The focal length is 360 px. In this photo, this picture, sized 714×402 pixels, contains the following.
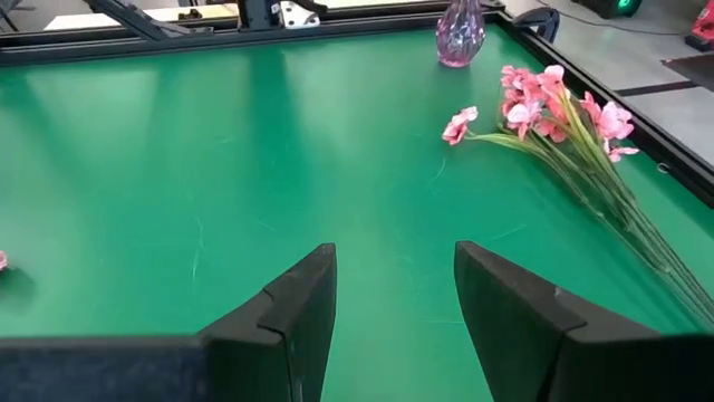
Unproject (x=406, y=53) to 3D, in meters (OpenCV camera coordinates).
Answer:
(0.071, -0.202, 0.504)

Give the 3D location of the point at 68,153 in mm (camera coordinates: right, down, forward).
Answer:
(-289, -45, 361)

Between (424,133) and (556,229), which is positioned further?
(424,133)

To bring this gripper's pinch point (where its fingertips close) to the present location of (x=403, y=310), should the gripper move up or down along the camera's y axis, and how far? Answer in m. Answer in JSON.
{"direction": "down", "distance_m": 0.058}

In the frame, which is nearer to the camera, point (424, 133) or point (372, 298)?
point (372, 298)

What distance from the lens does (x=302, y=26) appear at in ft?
1.72

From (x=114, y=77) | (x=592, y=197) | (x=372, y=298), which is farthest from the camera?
(x=114, y=77)

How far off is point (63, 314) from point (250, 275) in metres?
0.12

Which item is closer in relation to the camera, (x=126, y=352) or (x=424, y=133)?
(x=126, y=352)

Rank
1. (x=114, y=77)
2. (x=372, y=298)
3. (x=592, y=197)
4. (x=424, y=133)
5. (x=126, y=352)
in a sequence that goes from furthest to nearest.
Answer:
(x=114, y=77), (x=424, y=133), (x=592, y=197), (x=372, y=298), (x=126, y=352)

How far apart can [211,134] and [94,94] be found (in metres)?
0.19

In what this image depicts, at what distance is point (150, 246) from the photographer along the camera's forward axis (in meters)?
0.28

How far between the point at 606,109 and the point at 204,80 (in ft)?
1.46

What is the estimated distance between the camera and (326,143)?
369 millimetres

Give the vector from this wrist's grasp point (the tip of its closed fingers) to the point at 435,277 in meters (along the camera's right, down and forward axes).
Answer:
(0.048, 0.039, 0.154)

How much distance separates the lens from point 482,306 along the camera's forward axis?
8.7 cm

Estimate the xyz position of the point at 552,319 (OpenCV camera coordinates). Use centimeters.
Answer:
(3.4, 2.1, 6.3)

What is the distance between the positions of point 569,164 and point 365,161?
0.18 meters

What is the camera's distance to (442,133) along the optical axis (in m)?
0.38

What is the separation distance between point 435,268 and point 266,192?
15.9 centimetres

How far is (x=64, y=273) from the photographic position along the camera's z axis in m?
0.27

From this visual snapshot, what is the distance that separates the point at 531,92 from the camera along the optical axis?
1.165 feet

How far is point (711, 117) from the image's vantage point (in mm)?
1787

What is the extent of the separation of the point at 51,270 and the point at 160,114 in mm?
205

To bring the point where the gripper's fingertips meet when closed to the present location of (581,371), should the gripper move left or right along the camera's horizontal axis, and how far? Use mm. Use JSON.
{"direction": "right", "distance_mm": 25}

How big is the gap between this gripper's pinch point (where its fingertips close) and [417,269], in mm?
166

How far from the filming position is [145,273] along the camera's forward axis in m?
0.27
